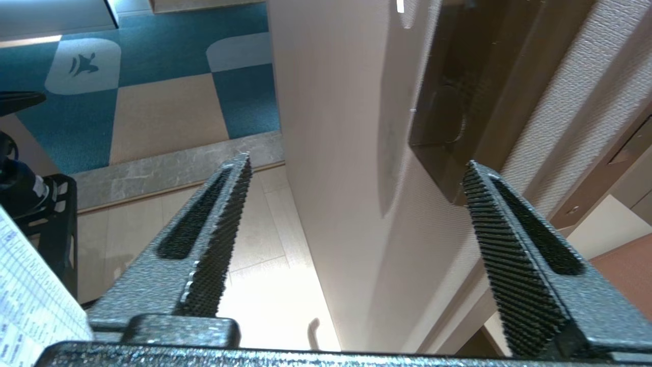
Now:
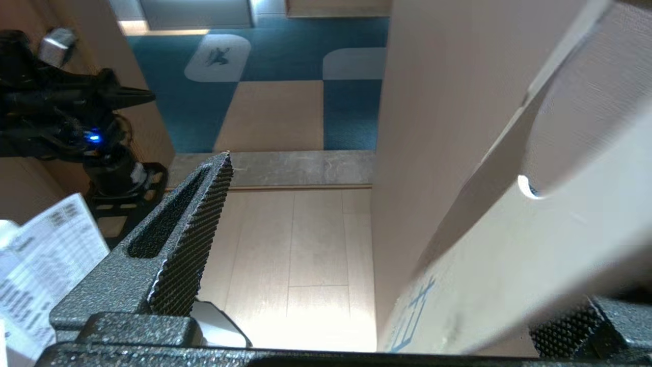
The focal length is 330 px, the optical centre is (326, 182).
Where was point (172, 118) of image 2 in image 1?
[46, 139]
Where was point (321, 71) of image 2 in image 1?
[208, 64]
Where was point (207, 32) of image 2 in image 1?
[60, 39]
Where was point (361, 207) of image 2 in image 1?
[280, 184]
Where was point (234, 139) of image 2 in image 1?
[130, 148]
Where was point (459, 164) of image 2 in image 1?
[351, 94]
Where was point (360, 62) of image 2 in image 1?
[245, 50]
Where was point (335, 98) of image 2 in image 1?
[228, 88]
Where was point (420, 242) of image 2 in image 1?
[337, 176]
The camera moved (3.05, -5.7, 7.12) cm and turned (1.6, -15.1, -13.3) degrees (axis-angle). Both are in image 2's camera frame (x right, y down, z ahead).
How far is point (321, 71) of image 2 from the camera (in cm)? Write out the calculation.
In image 1: (208, 64)
Lens distortion: small
Corrected for the turn = (208, 64) rotated by (-1.6, 15.1, 13.3) degrees = (327, 66)
Parallax in x = 327 - 321 = 6 px, too small to triangulate
Depth ≈ 218.0 cm
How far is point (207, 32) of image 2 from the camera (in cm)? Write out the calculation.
In image 1: (60, 39)
Lens distortion: small
Corrected for the turn = (60, 39) rotated by (-1.6, 15.1, 13.3) degrees = (213, 29)
Parallax in x = 213 - 207 = 6 px, too small to triangulate
Depth ≈ 281.4 cm
